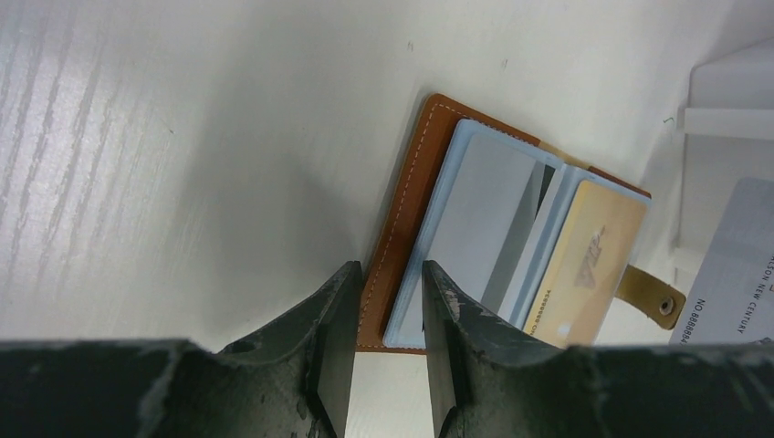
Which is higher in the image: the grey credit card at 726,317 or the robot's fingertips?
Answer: the robot's fingertips
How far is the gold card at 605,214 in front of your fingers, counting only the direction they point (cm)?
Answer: 4.2 cm
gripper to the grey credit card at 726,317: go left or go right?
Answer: right
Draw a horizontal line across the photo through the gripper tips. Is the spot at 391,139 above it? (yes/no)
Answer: yes
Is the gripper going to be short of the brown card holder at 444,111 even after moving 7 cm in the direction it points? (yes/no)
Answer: no
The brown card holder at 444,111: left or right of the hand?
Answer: right
